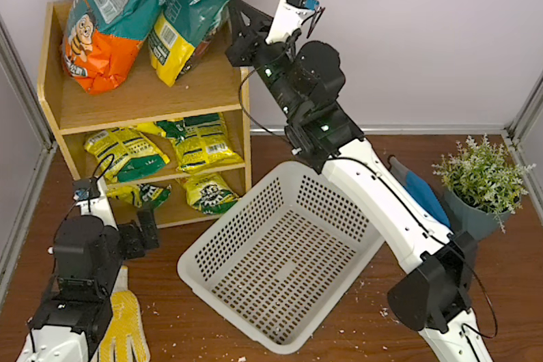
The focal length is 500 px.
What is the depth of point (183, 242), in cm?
91.6
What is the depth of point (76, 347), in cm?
56.8
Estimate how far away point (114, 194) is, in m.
1.04
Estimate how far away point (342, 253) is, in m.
1.01
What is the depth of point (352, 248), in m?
1.02
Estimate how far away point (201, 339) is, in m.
0.90
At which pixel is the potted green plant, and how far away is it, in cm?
(483, 185), 91.4 cm
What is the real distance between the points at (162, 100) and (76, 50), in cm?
15.5
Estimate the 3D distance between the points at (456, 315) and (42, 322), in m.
0.52
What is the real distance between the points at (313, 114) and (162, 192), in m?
0.48
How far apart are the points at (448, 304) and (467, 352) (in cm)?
6.5
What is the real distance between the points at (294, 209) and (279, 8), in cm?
50.2
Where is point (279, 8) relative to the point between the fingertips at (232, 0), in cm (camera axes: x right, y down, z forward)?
6.7, 3.5, -6.7
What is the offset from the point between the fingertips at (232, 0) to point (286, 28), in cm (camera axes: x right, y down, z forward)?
7.7, 6.0, -6.0
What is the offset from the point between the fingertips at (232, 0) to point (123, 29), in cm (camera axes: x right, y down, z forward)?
-17.1, 3.6, 2.8
